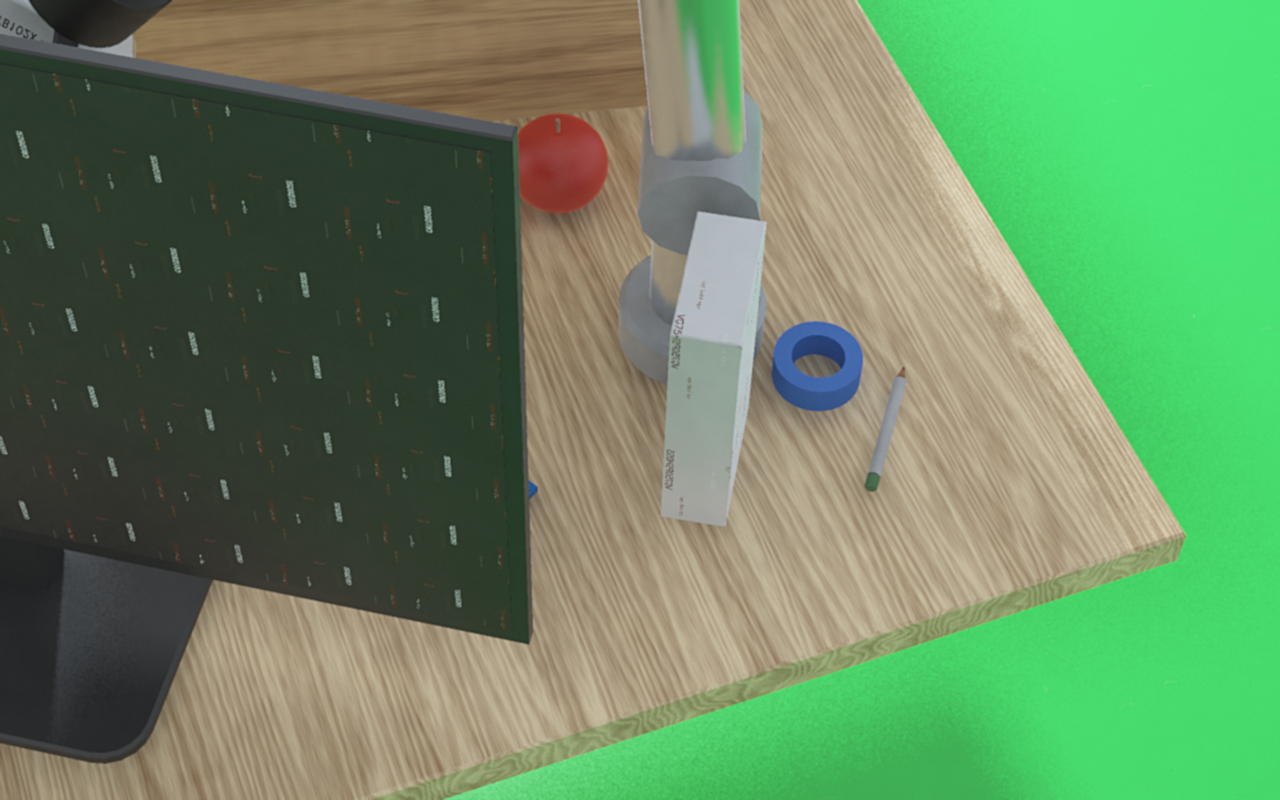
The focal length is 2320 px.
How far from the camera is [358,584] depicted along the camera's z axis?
1171mm

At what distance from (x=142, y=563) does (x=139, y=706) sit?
3.21 inches

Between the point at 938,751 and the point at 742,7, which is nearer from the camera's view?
the point at 742,7

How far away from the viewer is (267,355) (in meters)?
1.030

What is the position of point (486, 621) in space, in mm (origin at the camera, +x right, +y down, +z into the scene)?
(-77, 112, 1172)

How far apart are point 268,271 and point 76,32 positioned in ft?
0.851

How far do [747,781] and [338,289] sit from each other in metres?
1.134

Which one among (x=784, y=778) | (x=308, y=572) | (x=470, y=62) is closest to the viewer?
(x=308, y=572)

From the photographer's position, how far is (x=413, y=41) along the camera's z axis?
4.704 feet

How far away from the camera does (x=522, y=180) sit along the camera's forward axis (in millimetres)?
1422

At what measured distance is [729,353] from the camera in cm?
118.9

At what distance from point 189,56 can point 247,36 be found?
3.8 centimetres

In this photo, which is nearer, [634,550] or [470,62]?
[634,550]

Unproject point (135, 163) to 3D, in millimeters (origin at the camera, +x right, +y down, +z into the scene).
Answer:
(-205, -96, 943)

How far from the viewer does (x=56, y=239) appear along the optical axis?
0.996 meters

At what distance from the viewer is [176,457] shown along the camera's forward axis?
1114mm

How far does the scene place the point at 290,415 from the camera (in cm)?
106.4
